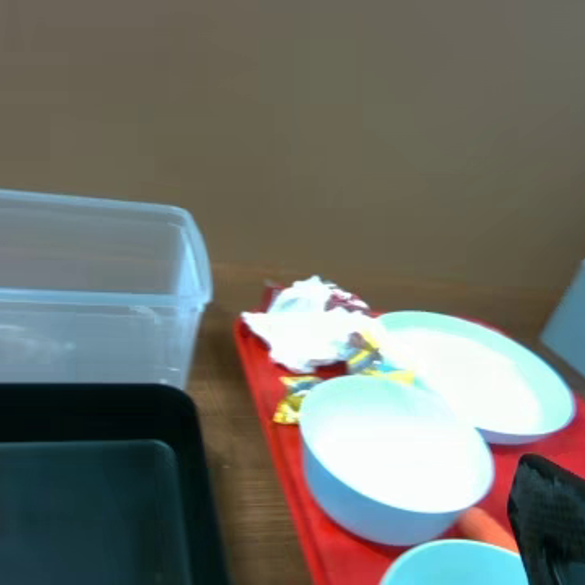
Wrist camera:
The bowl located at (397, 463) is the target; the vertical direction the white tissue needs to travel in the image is down.
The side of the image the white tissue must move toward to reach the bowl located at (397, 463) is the right.
